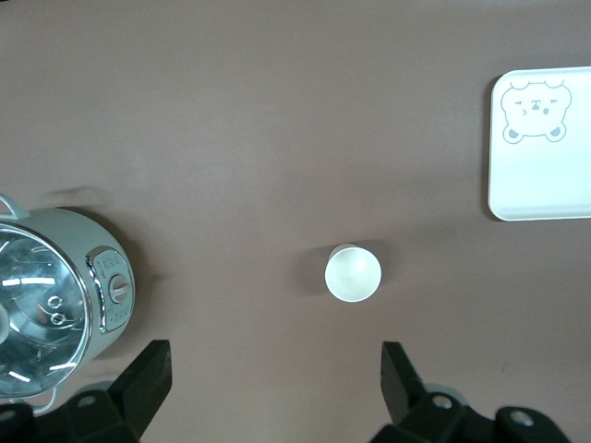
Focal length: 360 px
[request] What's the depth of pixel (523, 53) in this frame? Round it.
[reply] Estimated at 52 centimetres.
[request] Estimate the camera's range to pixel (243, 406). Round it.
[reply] Somewhere near 62 centimetres.
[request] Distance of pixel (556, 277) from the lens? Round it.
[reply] About 57 centimetres.
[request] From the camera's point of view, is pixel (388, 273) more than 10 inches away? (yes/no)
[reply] Yes.
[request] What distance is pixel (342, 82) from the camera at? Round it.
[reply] About 53 centimetres from the camera.
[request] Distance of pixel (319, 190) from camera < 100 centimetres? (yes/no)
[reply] Yes.
